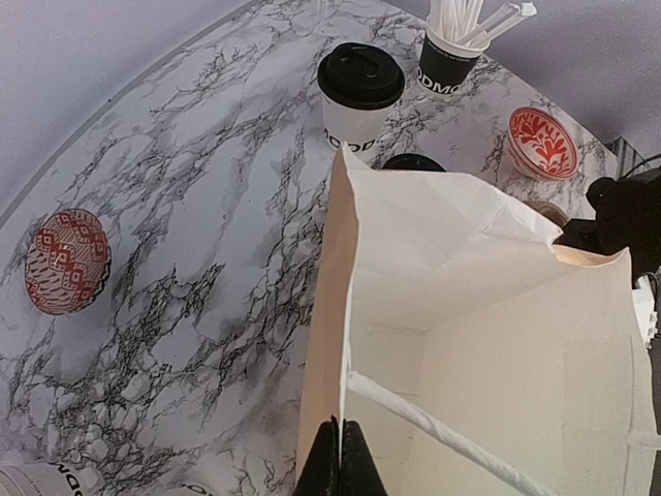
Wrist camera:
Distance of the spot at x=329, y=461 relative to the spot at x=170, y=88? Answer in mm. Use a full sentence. As the crow flies, the spot at x=170, y=88 to the spot at x=329, y=461 is 525 mm.
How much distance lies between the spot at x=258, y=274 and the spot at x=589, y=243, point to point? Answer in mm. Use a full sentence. The real-world distance between the spot at x=258, y=274 and the spot at x=589, y=243 is approximately 320 mm.
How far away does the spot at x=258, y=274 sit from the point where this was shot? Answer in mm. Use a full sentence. The estimated depth of the spot at x=258, y=274 from the camera is 358 mm.
